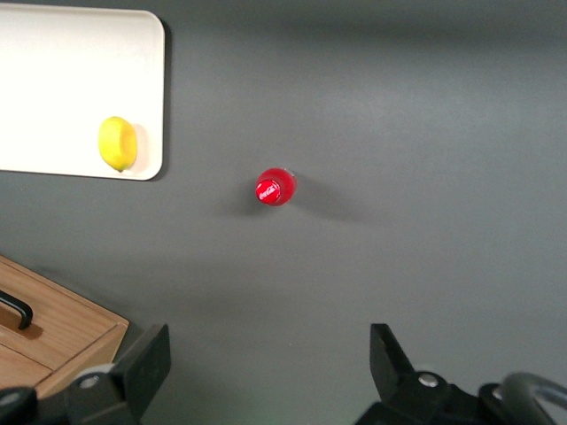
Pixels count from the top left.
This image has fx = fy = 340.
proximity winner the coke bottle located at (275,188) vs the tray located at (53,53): The coke bottle.
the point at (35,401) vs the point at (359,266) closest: The point at (35,401).
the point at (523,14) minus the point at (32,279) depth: -3.1 in.
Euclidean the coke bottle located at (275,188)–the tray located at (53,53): 17.7 in.
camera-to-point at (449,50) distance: 20.0 in.
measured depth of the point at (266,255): 22.5 in.
